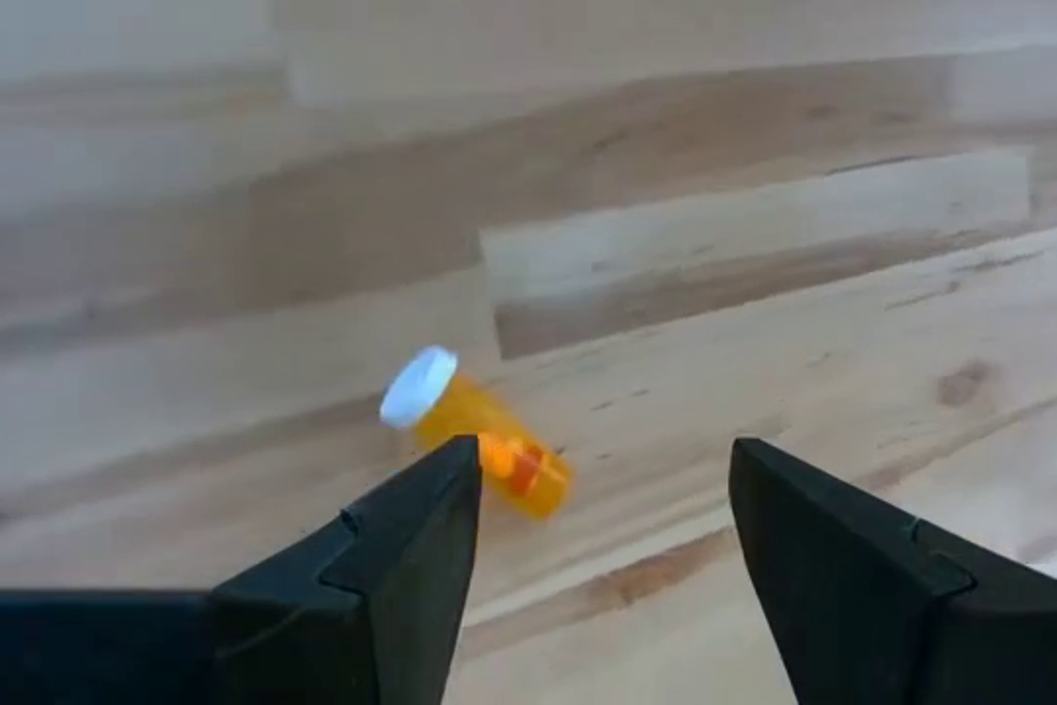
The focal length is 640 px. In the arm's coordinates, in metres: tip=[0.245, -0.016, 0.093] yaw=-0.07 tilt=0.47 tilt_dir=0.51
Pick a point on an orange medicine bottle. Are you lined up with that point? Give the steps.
Orange medicine bottle: at (435, 402)
Going straight down, the gripper lands at: (464, 386)
Offset right in the image ~ -0.011 m
Offset up in the image ~ -0.005 m
Image right, in the arm's axes = (cos(yaw), sin(yaw)) = (cos(-0.07), sin(-0.07)) = (0.998, -0.070)
Image up, in the arm's axes = (-sin(yaw), cos(yaw)) = (0.070, 0.998)
Move = offset right * image right + offset up * image up = -0.011 * (0.998, -0.070) + (-0.005) * (0.070, 0.998) = (-0.011, -0.004) m
New position = tip + move = (0.245, -0.016) + (-0.011, -0.004) = (0.234, -0.020) m
Distance to move = sqrt((-0.011)**2 + (-0.004)**2) = 0.012 m
Lined up (within 0.02 m)? 0.012 < 0.02, so yes
